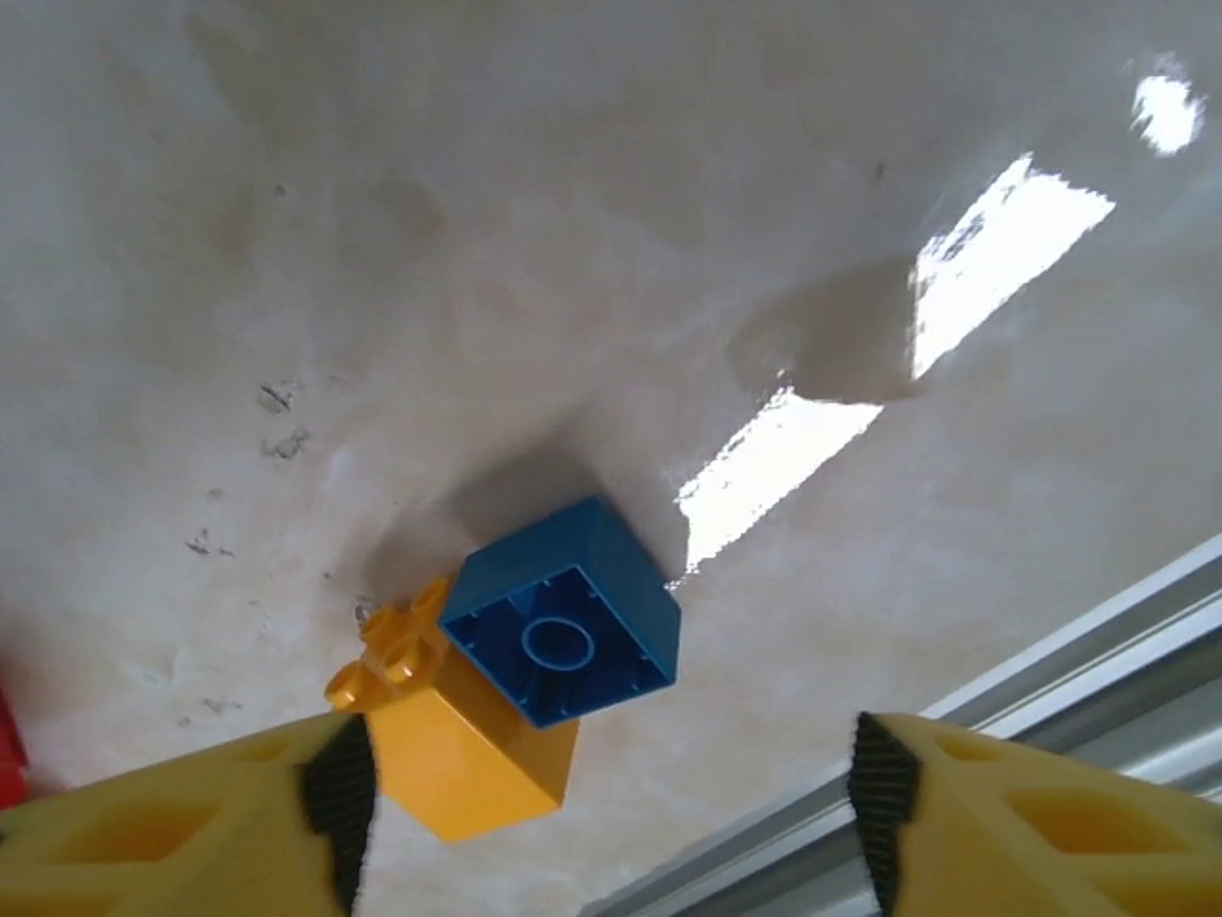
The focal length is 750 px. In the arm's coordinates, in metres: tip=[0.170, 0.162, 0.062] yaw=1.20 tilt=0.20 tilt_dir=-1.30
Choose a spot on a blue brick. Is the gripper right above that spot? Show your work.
Blue brick: pixel (560, 618)
Going straight down, the gripper lands at: (661, 495)
Gap right in the image ≈ -0.015 m
Gap up in the image ≈ -0.011 m
Image right, in the arm's axes = (cos(yaw), sin(yaw)) = (cos(1.20), sin(1.20)) = (0.362, 0.932)
Image up, in the arm's axes = (-sin(yaw), cos(yaw)) = (-0.932, 0.362)
Move = gap right × image right + gap up × image up = -0.015 × (0.362, 0.932) + (-0.011) × (-0.932, 0.362) = (0.005, -0.018) m
Target = tip + move = (0.170, 0.162) + (0.005, -0.018) = (0.175, 0.144) m
Distance to move = √(0.005² + (-0.018)²) = 0.019 m
Lined up (within 0.02 m)? 0.019 < 0.02, so yes
